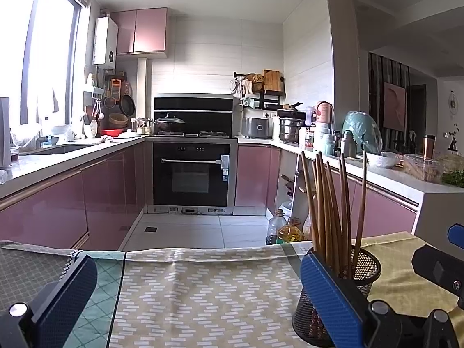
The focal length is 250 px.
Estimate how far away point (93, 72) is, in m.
2.224
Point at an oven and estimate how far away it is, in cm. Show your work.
Position in the image: (193, 176)
Edge pixels: (152, 174), (235, 177)
Apparent size = sqrt((235 - 152)^2 + (177 - 174)^2) = 83 px
Physical size ≈ 83.1 cm
Distance from the camera = focal length * physical size / apparent size = 250 * 83.1 / 83 = 250.3 cm
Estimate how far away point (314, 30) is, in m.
1.799
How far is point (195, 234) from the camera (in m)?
2.196
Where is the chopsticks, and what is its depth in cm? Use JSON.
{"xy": [332, 205], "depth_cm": 28.7}
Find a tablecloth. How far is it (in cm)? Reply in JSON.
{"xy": [196, 328], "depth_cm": 26.6}
